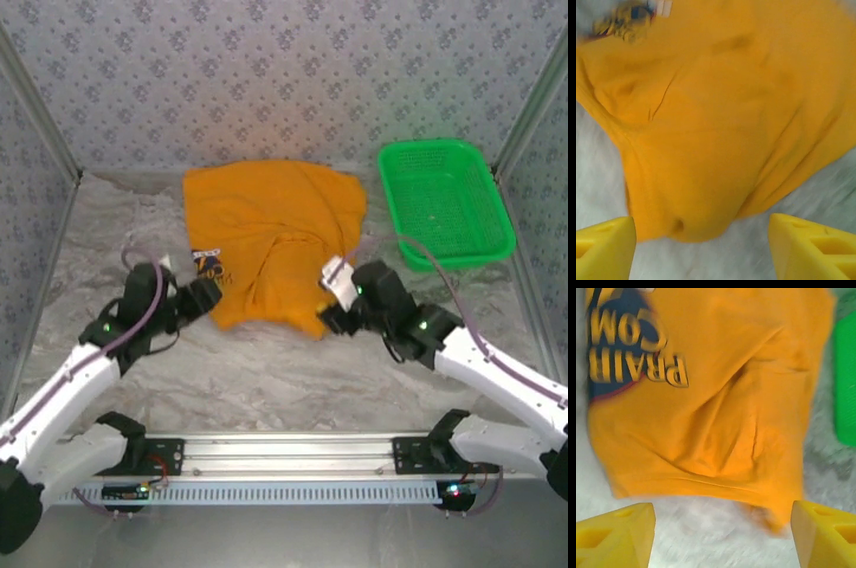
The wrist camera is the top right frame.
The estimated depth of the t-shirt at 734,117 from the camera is 25.0 centimetres.
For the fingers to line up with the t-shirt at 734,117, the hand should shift 3.7 centimetres right.
